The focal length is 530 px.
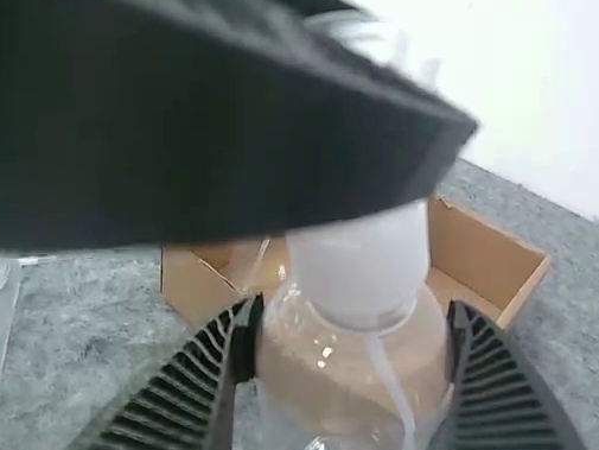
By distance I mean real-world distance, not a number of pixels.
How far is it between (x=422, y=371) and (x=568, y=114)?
1.239ft

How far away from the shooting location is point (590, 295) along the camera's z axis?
1.196 feet

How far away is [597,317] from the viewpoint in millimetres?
349

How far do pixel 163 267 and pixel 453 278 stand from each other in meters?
0.18

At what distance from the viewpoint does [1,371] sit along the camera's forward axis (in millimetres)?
253

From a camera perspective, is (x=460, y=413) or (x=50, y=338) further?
(x=50, y=338)

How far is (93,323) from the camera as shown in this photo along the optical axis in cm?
28.0

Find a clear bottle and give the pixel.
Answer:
(346,373)

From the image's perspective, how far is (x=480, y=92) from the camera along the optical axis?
0.45 metres

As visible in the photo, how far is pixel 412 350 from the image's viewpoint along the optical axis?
112mm

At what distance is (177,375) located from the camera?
3.99 inches

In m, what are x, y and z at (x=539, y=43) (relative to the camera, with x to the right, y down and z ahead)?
(0.187, -0.142, 0.404)

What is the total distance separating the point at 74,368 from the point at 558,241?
1.125 ft

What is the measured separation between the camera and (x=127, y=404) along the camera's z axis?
9.5 centimetres

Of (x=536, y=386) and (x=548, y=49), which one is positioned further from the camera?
(x=548, y=49)

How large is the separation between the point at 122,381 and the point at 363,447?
0.571ft

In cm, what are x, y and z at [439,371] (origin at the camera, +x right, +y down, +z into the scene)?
(3.0, 3.1, 11.3)

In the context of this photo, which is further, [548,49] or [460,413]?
[548,49]
